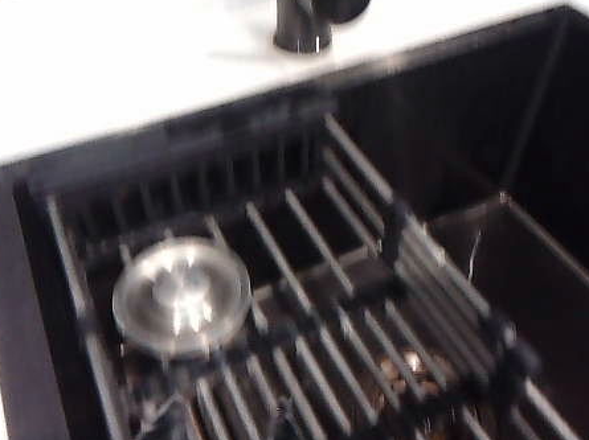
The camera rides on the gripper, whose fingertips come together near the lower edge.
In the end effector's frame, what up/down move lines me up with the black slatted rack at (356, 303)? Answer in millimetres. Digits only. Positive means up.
-177
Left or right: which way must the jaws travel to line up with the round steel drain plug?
left
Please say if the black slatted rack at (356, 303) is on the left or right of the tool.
right
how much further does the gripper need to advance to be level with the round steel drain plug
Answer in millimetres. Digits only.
230
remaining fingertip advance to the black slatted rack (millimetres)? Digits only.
238
